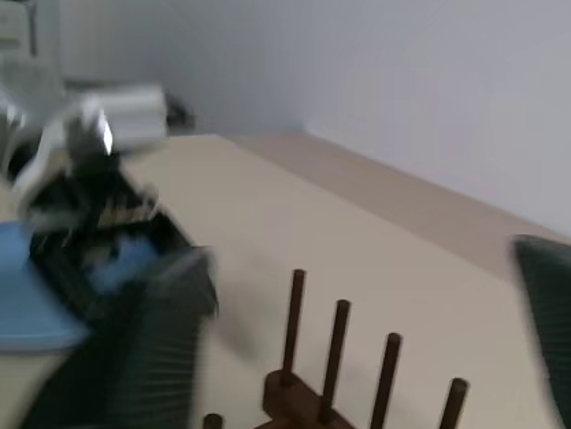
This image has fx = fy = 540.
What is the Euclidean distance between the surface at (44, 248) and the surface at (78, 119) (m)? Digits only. 0.078
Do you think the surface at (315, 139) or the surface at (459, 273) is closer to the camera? surface at (459, 273)
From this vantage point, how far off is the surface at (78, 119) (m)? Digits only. 0.277
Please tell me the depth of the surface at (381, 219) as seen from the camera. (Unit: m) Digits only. 0.665
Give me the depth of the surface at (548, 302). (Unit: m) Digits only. 0.085
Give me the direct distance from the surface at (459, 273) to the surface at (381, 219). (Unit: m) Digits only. 0.148
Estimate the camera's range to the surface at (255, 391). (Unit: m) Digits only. 0.338
